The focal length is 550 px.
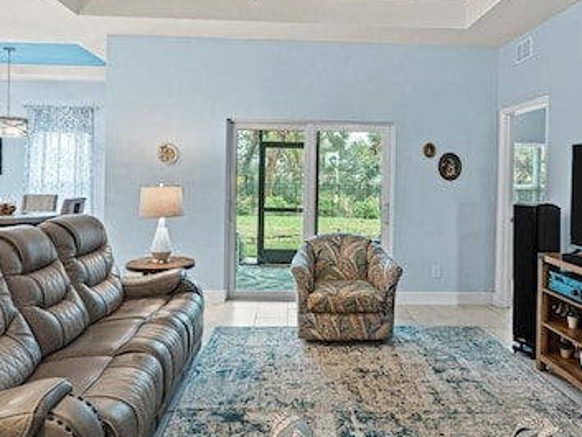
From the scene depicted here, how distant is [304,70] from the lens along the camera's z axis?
5.77m

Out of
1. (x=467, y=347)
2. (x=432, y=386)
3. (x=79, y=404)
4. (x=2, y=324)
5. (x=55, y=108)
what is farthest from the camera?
(x=55, y=108)

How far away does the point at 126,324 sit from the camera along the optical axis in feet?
11.6

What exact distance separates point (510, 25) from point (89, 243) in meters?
4.07

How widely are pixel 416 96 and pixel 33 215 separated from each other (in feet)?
16.4

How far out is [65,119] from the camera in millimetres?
8369

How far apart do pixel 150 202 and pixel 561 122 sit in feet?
11.6

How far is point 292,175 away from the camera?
238 inches

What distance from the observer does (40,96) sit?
27.7ft

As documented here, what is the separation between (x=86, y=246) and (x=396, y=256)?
3283 millimetres

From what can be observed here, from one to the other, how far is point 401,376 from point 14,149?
7121 millimetres

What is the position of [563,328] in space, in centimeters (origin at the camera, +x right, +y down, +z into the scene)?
(187, 75, 376)

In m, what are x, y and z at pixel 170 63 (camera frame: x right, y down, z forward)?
(-1.26, -1.64, 5.72)

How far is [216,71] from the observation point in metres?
5.75

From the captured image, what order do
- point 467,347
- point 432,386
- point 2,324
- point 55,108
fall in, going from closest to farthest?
1. point 2,324
2. point 432,386
3. point 467,347
4. point 55,108

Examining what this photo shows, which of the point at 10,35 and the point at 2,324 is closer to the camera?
the point at 2,324

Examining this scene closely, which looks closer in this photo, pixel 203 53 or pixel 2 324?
pixel 2 324

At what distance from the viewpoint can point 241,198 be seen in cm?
606

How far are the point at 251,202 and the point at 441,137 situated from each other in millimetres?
2194

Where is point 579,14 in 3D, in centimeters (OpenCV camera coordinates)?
(229, -162, 414)

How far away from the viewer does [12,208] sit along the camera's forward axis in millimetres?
6637

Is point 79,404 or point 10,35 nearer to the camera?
point 79,404

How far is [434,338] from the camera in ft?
15.6
